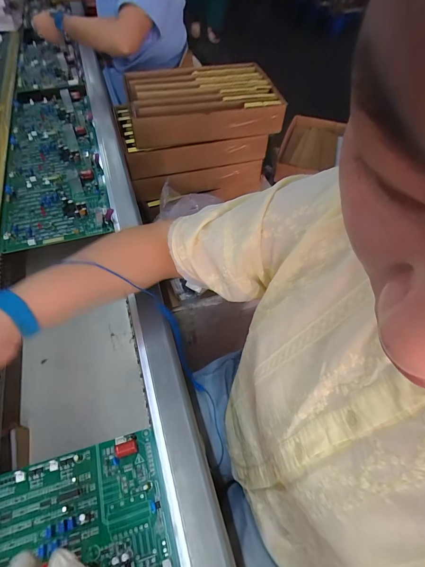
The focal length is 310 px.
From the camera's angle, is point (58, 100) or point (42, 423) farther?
point (58, 100)

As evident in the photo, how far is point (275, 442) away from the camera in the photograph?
0.31 m

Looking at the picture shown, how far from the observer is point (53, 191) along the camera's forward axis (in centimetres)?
58.7

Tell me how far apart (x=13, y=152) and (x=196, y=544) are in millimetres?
769

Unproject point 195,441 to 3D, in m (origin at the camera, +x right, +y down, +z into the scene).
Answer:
(-0.020, 0.181, 0.358)

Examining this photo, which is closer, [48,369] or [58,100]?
[48,369]

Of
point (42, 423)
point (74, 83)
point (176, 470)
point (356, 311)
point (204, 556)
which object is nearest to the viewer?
point (356, 311)

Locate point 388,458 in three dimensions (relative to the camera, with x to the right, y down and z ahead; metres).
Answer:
(0.121, 0.121, 0.216)

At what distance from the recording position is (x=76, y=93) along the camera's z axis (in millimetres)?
793

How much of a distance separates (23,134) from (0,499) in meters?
0.71

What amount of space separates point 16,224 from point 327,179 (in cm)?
51.3

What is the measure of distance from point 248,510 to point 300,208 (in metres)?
0.43

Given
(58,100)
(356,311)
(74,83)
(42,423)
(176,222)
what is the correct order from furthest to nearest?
(74,83)
(58,100)
(42,423)
(176,222)
(356,311)

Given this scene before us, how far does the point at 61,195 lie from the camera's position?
578 mm

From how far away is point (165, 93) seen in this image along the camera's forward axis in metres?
0.75

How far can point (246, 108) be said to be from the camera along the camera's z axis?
734 millimetres

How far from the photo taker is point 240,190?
90.6cm

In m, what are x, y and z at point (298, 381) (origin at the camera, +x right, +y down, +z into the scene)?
(0.079, 0.089, 0.284)

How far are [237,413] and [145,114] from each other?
0.64 m

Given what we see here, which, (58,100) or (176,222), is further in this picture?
(58,100)

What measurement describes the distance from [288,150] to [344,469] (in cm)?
114.0

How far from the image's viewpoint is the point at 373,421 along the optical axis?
22.3cm

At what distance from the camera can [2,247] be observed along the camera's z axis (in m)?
0.51
